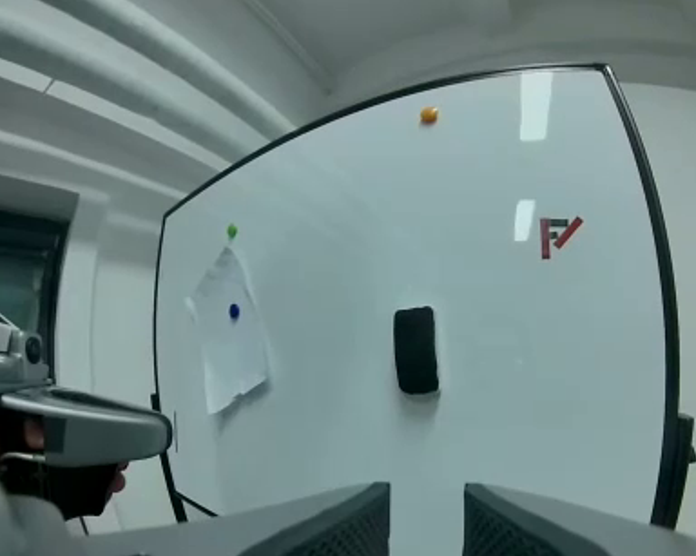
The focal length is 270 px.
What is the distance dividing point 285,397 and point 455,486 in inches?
12.93

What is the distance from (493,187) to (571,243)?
135 mm

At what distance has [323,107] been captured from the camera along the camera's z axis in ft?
6.423

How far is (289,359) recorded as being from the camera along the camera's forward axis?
484 millimetres

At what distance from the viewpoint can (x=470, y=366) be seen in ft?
1.034

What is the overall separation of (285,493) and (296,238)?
48.9 cm

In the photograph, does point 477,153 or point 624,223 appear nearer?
point 624,223

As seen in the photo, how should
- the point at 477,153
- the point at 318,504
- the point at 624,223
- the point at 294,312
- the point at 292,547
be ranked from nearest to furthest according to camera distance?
the point at 292,547 < the point at 318,504 < the point at 624,223 < the point at 477,153 < the point at 294,312

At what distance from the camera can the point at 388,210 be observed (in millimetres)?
437

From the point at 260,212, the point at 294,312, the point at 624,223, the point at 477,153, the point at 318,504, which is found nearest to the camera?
the point at 318,504

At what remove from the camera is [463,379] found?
1.037ft

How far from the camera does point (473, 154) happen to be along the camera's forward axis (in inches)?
15.10

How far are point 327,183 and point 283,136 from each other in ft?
0.717

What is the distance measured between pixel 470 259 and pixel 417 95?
0.336m

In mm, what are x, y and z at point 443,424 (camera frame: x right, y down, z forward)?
(122, 196, 315)

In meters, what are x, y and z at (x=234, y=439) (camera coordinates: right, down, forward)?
(-0.267, 0.333, 0.539)

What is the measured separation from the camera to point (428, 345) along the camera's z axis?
0.317m

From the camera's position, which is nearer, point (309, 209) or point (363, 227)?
point (363, 227)

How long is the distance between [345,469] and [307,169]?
21.84 inches

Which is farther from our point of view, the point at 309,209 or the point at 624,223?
the point at 309,209

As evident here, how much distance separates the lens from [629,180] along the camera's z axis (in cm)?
25.3

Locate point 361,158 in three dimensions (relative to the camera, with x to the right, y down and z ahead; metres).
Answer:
(0.018, -0.213, 0.494)

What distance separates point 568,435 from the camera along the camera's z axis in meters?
0.224
